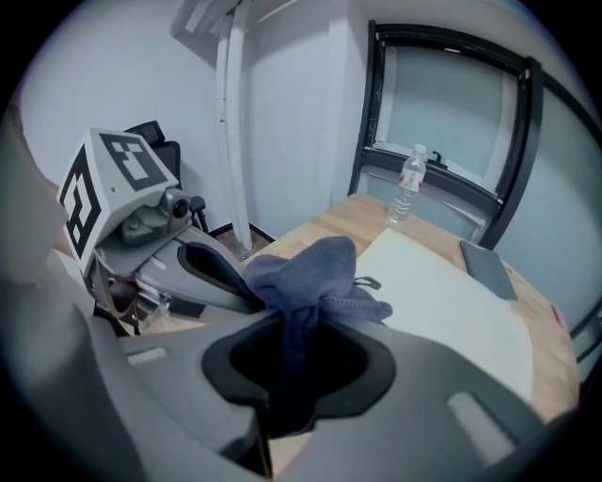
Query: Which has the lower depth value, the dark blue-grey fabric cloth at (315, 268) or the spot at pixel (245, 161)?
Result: dark blue-grey fabric cloth at (315, 268)
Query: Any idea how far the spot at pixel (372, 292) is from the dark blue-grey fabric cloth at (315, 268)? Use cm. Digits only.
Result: 7.1
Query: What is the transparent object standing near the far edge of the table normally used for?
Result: Holding drinking water
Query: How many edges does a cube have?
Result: A cube has twelve edges.
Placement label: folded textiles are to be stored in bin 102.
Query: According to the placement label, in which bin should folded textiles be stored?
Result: Bin 102
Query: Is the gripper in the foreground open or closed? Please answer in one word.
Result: Closed
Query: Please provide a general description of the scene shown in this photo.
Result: The photo shows a wide-angle view of a light wooden table in a room with white walls and a dark-framed window. Grey gripper jaws with black pads are in the foreground around a dark blue-grey fabric item, while a clear plastic bottle, a pale sheet and a flat dark grey object are on the table. To the left is another grey device carrying a white box with black-and-white square markers, with a black chair behind it.
